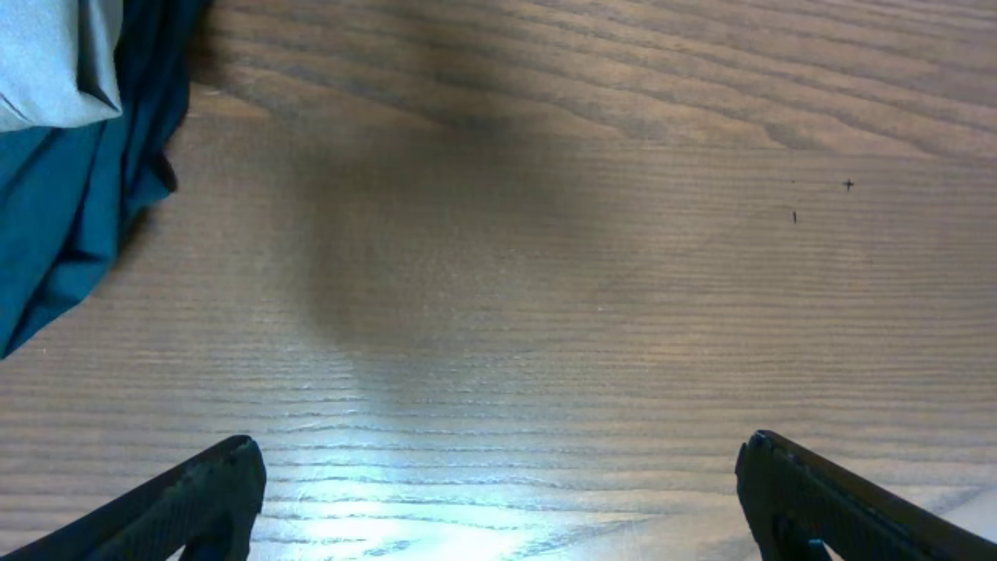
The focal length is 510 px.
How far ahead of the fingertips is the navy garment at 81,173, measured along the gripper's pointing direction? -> Around 9.7 cm to go.
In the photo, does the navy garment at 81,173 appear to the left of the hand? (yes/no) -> yes
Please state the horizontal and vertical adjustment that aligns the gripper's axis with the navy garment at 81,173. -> Go 14.1 cm to the left and 3.1 cm up.
